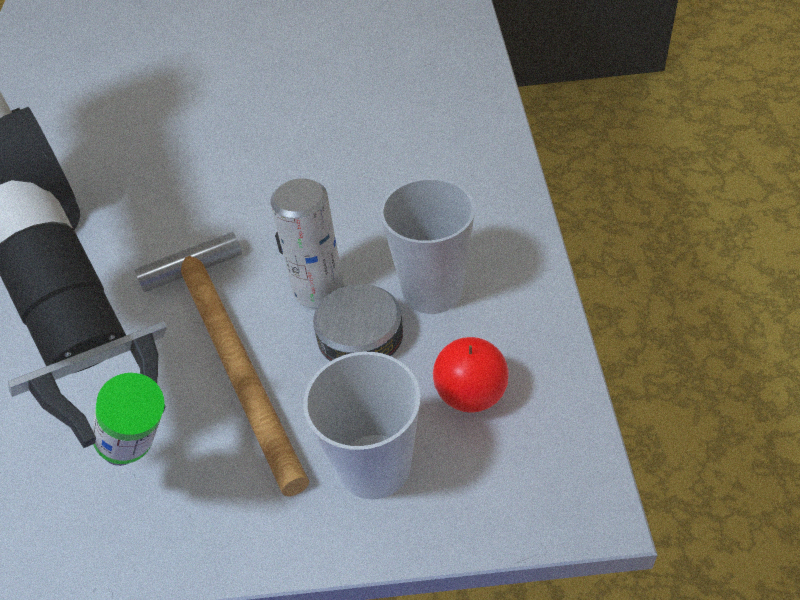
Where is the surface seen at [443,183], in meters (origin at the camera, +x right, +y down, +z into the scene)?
(0.042, -0.111, 0.800)

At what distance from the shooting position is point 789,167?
207.4 cm

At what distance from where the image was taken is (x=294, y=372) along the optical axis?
0.805 m

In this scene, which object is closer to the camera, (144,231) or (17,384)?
(17,384)

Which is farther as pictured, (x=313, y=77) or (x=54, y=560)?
(x=313, y=77)

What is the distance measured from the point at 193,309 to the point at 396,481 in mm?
305

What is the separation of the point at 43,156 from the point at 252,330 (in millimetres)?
266

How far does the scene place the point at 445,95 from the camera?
3.539 ft

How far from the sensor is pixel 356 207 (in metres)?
0.952

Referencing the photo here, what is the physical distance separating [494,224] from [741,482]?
90.7 cm

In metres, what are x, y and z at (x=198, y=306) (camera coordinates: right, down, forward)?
(-0.203, 0.007, 0.844)

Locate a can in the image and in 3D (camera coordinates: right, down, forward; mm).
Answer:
[358, 322], at (-39, 21, 795)

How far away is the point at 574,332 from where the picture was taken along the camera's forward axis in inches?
32.03

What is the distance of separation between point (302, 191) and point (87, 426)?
0.934 feet

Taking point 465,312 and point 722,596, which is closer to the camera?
point 465,312

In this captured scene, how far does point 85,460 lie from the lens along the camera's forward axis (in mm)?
757

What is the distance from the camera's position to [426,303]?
2.712ft

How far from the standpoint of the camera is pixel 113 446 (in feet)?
1.995
